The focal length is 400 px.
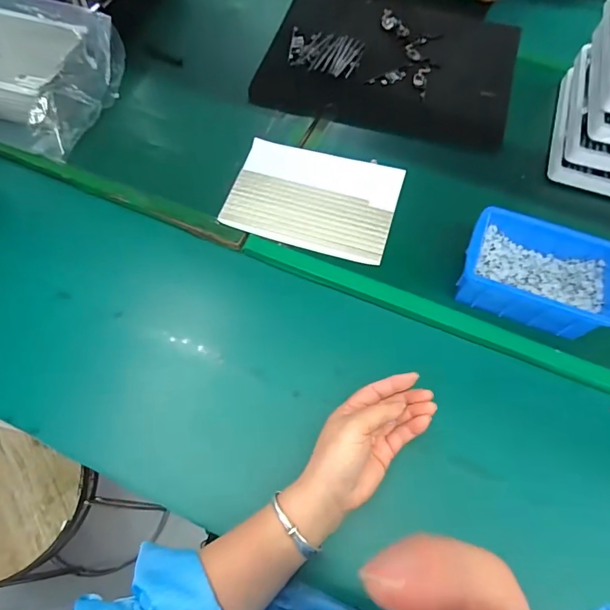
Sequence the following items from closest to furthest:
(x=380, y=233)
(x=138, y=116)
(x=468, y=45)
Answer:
(x=380, y=233) < (x=138, y=116) < (x=468, y=45)

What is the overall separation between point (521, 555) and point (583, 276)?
0.287m

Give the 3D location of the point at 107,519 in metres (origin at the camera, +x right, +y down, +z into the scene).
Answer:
(-0.515, 0.559, 0.940)

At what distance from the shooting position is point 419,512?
37.2cm

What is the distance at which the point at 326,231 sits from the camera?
0.492 m

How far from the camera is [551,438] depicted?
0.412 meters

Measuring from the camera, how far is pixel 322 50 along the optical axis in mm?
617

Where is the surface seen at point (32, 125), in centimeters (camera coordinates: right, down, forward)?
(-33.5, -21.6, 50.1)

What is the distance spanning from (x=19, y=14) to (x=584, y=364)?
838mm

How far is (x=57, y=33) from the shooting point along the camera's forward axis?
0.570 metres

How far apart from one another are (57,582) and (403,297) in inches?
45.70

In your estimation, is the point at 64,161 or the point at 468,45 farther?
the point at 468,45

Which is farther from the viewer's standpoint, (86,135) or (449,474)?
(86,135)

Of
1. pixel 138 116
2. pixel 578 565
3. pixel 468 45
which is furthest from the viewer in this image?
pixel 468 45

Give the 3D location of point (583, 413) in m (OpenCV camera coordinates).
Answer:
(0.285, 0.115, 0.422)

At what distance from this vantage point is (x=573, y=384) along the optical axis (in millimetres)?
429

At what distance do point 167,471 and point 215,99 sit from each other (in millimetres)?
502

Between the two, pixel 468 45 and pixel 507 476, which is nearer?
pixel 507 476

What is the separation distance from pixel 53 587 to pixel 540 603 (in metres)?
1.146

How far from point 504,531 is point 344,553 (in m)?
0.156

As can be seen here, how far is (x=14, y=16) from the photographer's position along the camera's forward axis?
575mm

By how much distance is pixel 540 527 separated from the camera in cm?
37.5

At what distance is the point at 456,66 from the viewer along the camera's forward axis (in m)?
0.627
